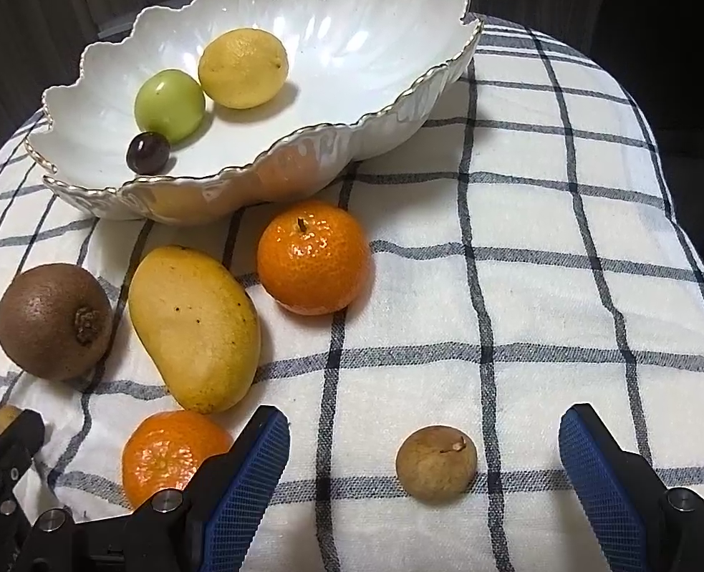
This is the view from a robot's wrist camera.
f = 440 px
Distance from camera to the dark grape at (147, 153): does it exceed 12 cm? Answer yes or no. yes
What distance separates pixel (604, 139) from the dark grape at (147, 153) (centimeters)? Roughly 28.6 cm.
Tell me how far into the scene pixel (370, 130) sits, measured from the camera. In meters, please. Maybe 0.178 m.
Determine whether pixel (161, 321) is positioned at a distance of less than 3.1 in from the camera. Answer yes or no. no
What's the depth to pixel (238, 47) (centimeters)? Roughly 23.8 cm.
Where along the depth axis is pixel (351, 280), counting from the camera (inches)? Looks like 6.9 in.
